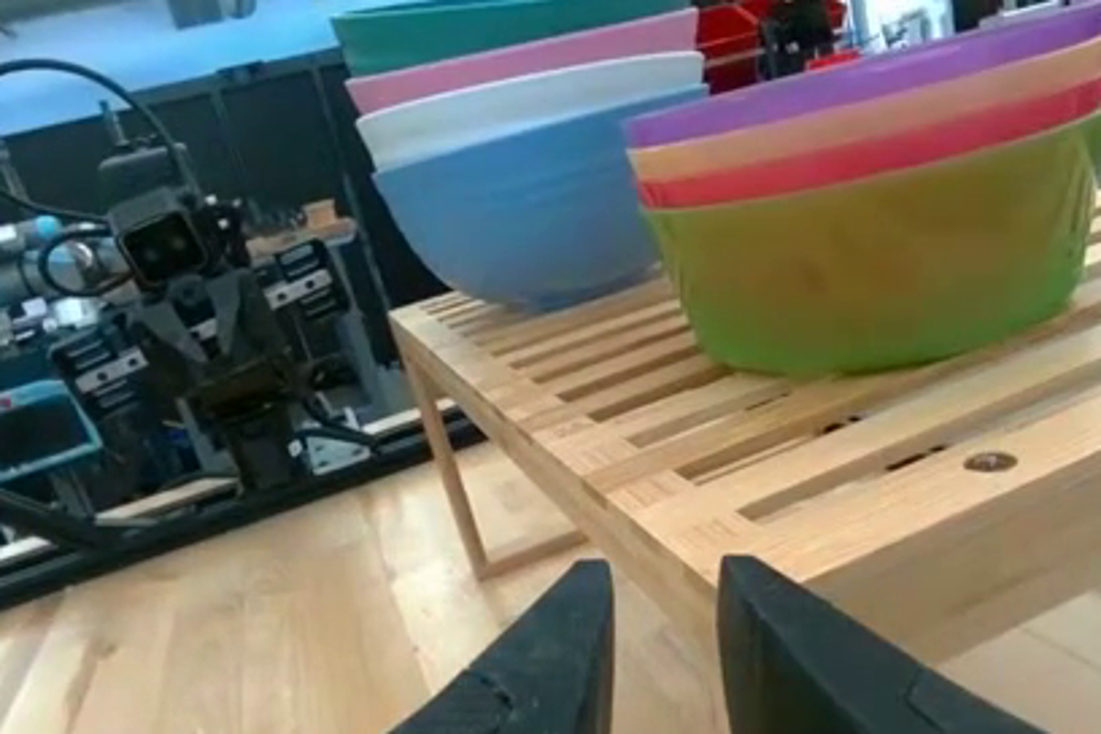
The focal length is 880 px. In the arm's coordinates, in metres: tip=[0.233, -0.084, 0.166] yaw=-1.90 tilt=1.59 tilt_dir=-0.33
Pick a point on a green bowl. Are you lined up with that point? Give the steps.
Green bowl: at (875, 273)
Spot straight below the gripper: below the image
Gap right in the image ~ 0.059 m
Gap up in the image ~ 0.095 m
Image right, in the arm's axes = (cos(yaw), sin(yaw)) = (cos(-1.90), sin(-1.90)) = (-0.323, -0.946)
Image up, in the arm's axes = (-sin(yaw), cos(yaw)) = (0.946, -0.323)
Move = gap right * image right + gap up * image up = 0.059 * (-0.323, -0.946) + 0.095 * (0.946, -0.323) = (0.071, -0.086) m
Target = tip + move = (0.233, -0.084) + (0.071, -0.086) = (0.304, -0.170) m
Distance to move = sqrt(0.071**2 + (-0.086)**2) = 0.112 m
Lined up (within 0.02 m)? 0.112 >= 0.02, so no
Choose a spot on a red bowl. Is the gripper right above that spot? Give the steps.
Red bowl: at (945, 138)
Spot straight below the gripper: below the image
Gap right in the image ~ 0.076 m
Gap up in the image ~ 0.089 m
Image right, in the arm's axes = (cos(yaw), sin(yaw)) = (cos(-1.90), sin(-1.90)) = (-0.323, -0.946)
Image up, in the arm's axes = (-sin(yaw), cos(yaw)) = (0.946, -0.323)
Move = gap right * image right + gap up * image up = 0.076 * (-0.323, -0.946) + 0.089 * (0.946, -0.323) = (0.060, -0.101) m
Target = tip + move = (0.233, -0.084) + (0.060, -0.101) = (0.293, -0.185) m
Distance to move = sqrt(0.060**2 + (-0.101)**2) = 0.117 m
Lined up (within 0.02 m)? 0.117 >= 0.02, so no
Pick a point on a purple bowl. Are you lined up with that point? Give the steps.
Purple bowl: at (989, 47)
Spot straight below the gripper: below the image
Gap right in the image ~ 0.087 m
Gap up in the image ~ 0.091 m
Image right, in the arm's axes = (cos(yaw), sin(yaw)) = (cos(-1.90), sin(-1.90)) = (-0.323, -0.946)
Image up, in the arm's axes = (-sin(yaw), cos(yaw)) = (0.946, -0.323)
Move = gap right * image right + gap up * image up = 0.087 * (-0.323, -0.946) + 0.091 * (0.946, -0.323) = (0.058, -0.112) m
Target = tip + move = (0.233, -0.084) + (0.058, -0.112) = (0.291, -0.196) m
Distance to move = sqrt(0.058**2 + (-0.112)**2) = 0.126 m
Lined up (within 0.02 m)? 0.126 >= 0.02, so no
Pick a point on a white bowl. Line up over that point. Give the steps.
White bowl: at (460, 117)
Spot straight below the gripper: below the image
Gap right in the image ~ -0.037 m
Gap up in the image ~ 0.244 m
Image right, in the arm's axes = (cos(yaw), sin(yaw)) = (cos(-1.90), sin(-1.90)) = (-0.323, -0.946)
Image up, in the arm's axes = (-sin(yaw), cos(yaw)) = (0.946, -0.323)
Move = gap right * image right + gap up * image up = -0.037 * (-0.323, -0.946) + 0.244 * (0.946, -0.323) = (0.243, -0.044) m
Target = tip + move = (0.233, -0.084) + (0.243, -0.044) = (0.476, -0.128) m
Distance to move = sqrt(0.243**2 + (-0.044)**2) = 0.247 m
Lined up already (within 0.02 m)? 0.247 >= 0.02, so no
